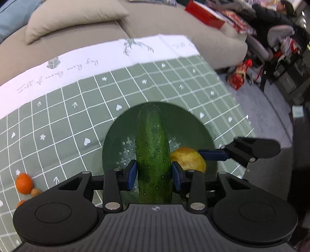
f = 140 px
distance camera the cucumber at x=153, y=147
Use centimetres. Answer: Its depth is about 13.8 centimetres.
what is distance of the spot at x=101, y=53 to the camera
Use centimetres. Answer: It's roughly 38.8 centimetres from the lens.
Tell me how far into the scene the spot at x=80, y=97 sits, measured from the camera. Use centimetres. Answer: It's 30.9 centimetres away.
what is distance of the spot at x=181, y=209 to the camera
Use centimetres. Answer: Estimated at 5.9 centimetres.
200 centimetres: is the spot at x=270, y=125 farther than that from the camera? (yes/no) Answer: no
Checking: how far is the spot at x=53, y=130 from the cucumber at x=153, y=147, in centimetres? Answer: Looks like 25.3 centimetres.
